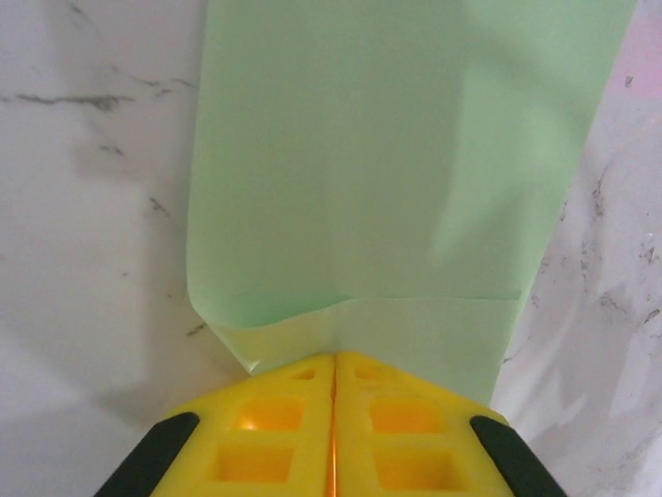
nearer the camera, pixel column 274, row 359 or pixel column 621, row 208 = pixel column 274, row 359
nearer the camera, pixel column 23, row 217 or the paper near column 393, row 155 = pixel column 23, row 217
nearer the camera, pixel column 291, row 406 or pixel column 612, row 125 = pixel column 291, row 406
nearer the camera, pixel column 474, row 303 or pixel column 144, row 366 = pixel column 144, row 366
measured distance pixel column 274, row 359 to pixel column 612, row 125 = 0.12 m
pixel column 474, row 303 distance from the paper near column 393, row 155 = 0.05 m
